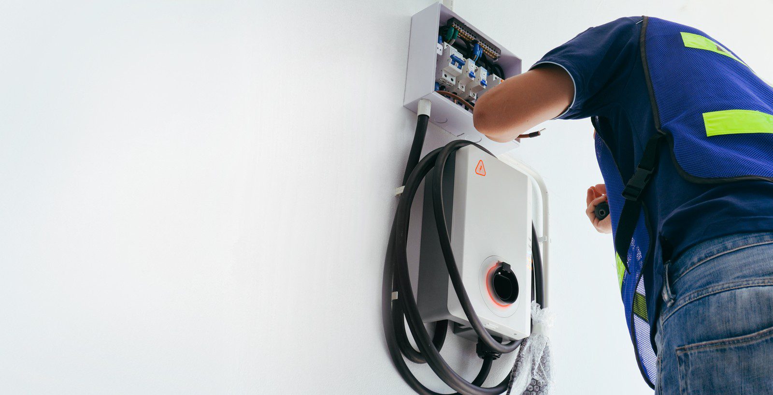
Q: what depth is the black strap on vest at (635, 198) at
Spell it out.
A: one hundred thirty-six centimetres
Q: Which is further into the scene, the spot at (669, 42) or the spot at (198, 237)?
A: the spot at (198, 237)
Q: i need the depth for the spot at (32, 219)
Spell it out.
A: one hundred forty-four centimetres
Q: how much further is the spot at (265, 245) than the short sleeve at (597, 64) from the cam
Spell it out.
A: twenty-eight centimetres
